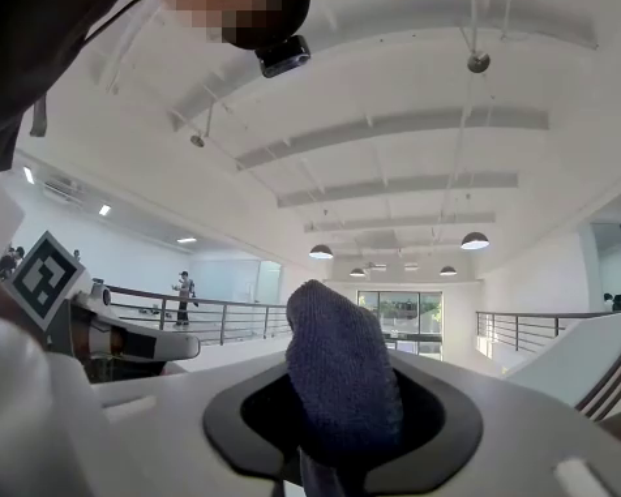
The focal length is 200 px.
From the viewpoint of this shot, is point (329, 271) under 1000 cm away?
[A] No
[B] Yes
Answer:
[B]
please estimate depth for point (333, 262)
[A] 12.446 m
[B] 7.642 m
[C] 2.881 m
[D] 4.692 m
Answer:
[B]
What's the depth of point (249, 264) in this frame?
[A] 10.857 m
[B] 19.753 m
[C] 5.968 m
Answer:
[C]
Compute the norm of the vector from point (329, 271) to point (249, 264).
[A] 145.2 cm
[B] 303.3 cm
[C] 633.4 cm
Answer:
[B]
